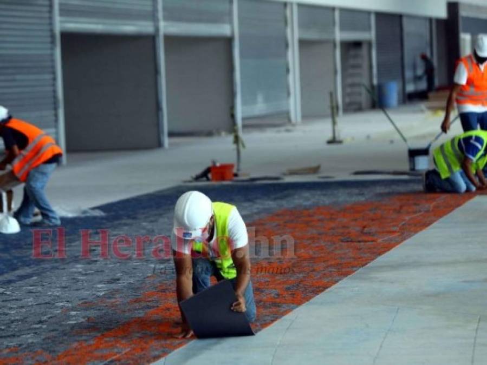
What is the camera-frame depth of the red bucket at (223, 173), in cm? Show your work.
Edge pixels: (210, 172), (234, 172)
Physical size across the line of sight ~ 33.4 cm
Apparent size = 234 - 210 = 24 px
Focal length ~ 1170 px
Depth = focal length * physical size / apparent size = 1170 * 33.4 / 24 = 1628.2 cm
